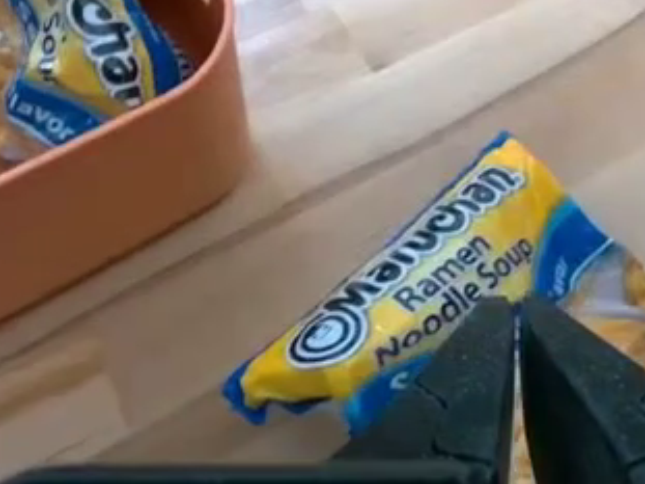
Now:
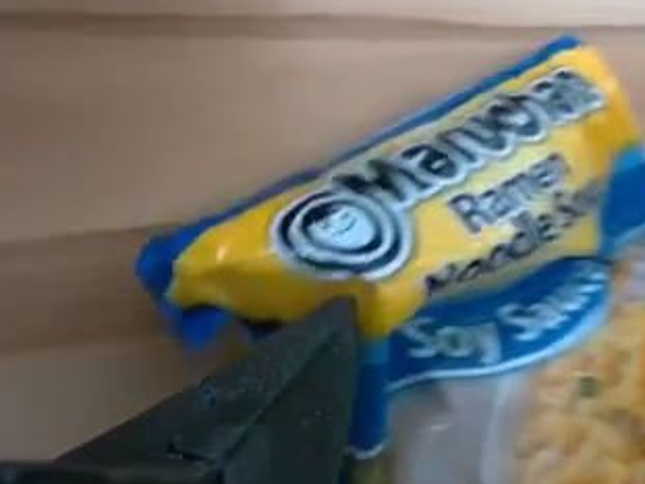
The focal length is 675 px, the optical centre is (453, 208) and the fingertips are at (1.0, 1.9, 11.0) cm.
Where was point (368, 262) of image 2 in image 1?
[338, 351]
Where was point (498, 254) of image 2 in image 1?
[431, 321]
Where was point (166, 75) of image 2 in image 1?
[229, 276]
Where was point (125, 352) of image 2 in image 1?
[264, 443]
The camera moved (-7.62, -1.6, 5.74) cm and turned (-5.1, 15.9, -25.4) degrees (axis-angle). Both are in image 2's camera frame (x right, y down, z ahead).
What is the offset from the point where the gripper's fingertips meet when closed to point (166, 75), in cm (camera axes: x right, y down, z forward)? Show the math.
Match in image 1: (229, 276)
Lens distortion: small
Without the rotation = (229, 276) rotated by (5.1, -15.9, 25.4) degrees = (4, 60)
Shift in x = 4 - 166 = -162 px
Pixels from centre = 4 - 453 = -449 px
Depth = (focal length * move right - pixels from centre * move ahead) / shift = (675 * (-7.62) - (-449) * 5.74) / (-162) = (-5143.5 - (-2577.26)) / (-162) = -2566.24 / (-162) = 15.8 cm
Right of the camera = (x - centre x) * depth / focal length = (166 - 453) * 15.8 / 675 = -6.7 cm
Down from the camera = (y - centre y) * depth / focal length = (75 - 208) * 15.8 / 675 = -3.1 cm
From the fingertips = (right, down, depth) - fingertips = (-6.7, -3.1, 15.8) - (1.0, 1.9, 11.0) = (-7.7, -5.0, 4.8) cm
Between the fingers? no
